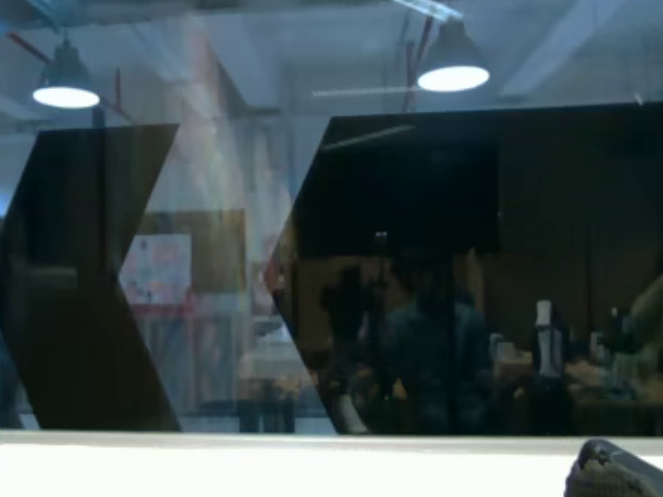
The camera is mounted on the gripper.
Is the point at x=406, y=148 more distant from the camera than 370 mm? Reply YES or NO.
YES
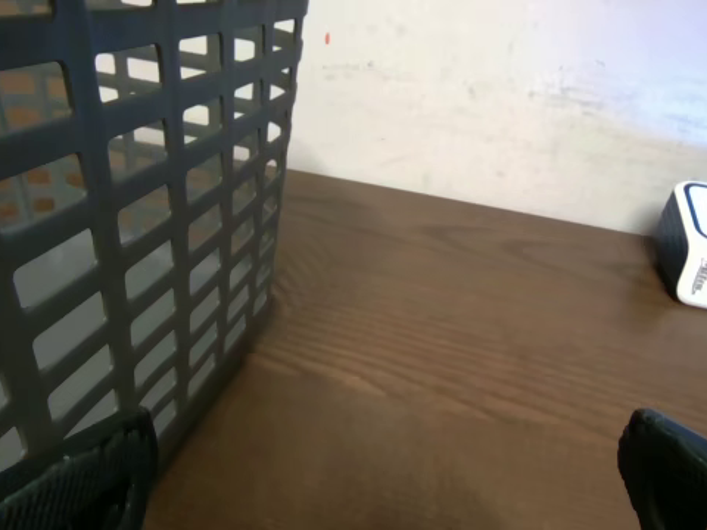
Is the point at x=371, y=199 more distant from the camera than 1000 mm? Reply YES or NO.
NO
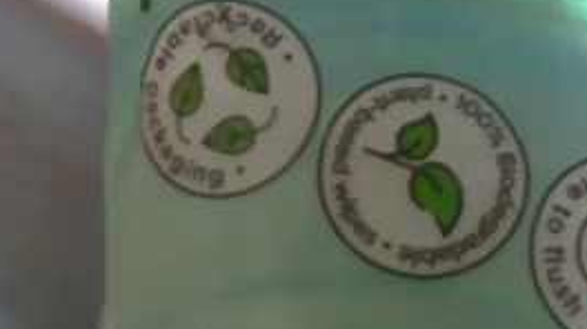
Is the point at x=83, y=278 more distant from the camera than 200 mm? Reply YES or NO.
YES
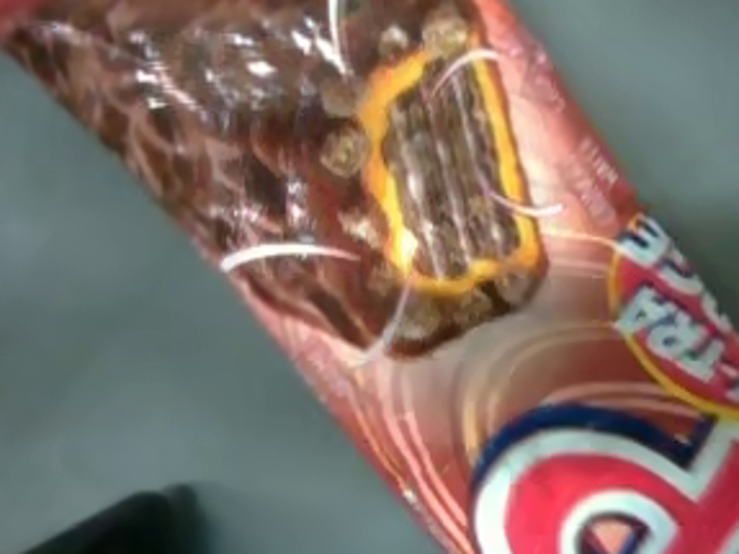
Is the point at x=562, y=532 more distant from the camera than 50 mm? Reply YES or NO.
YES
